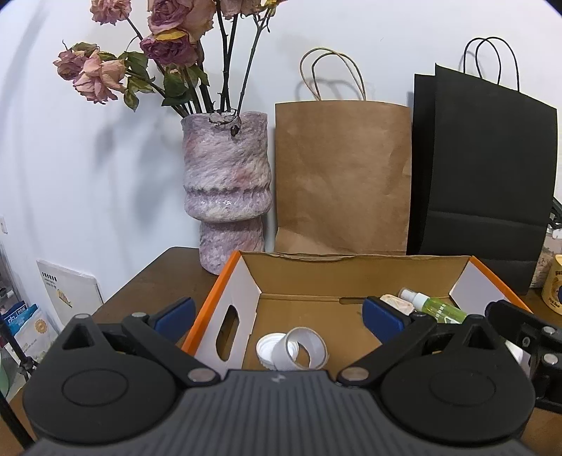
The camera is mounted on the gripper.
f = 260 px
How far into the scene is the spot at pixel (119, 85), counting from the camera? ~248 mm
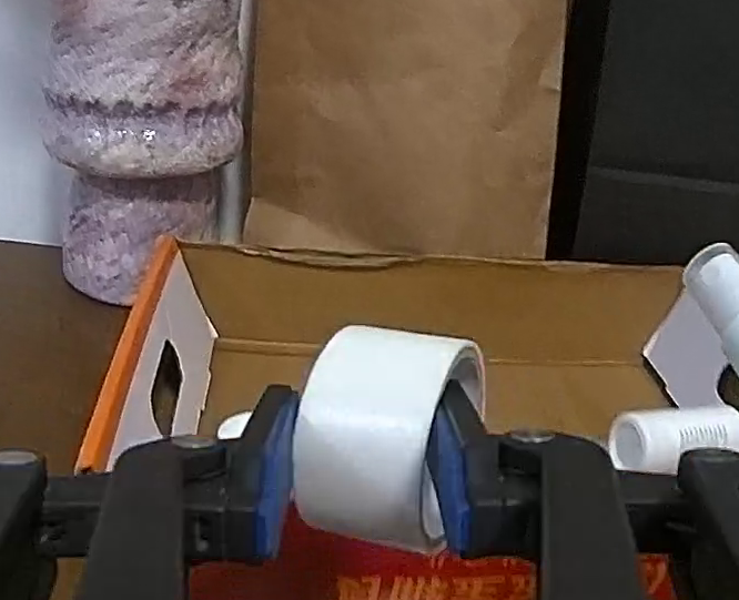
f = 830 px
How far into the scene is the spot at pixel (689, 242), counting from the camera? ~504 mm
